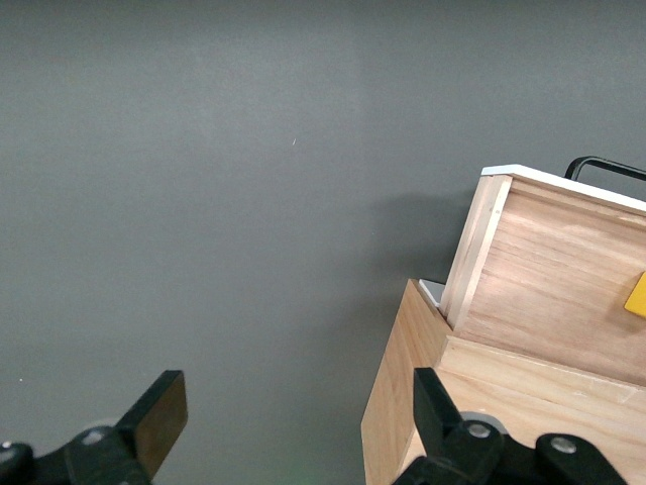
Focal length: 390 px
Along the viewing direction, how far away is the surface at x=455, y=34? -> About 19.9 in
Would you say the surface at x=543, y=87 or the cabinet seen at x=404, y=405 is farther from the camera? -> The surface at x=543, y=87
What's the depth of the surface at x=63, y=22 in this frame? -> About 20.3 in
